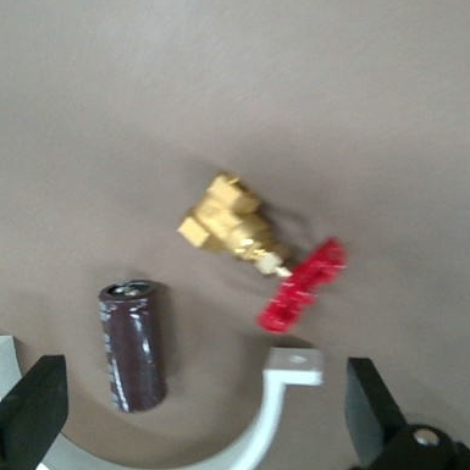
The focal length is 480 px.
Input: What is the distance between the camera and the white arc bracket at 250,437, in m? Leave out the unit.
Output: 0.242
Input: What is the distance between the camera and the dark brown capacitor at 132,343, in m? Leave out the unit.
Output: 0.235
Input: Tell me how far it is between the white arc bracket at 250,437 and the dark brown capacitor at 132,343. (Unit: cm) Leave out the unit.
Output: 7.8
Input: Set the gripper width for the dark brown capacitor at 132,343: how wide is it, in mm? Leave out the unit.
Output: 28
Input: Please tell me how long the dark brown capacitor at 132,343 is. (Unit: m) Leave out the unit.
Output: 0.066
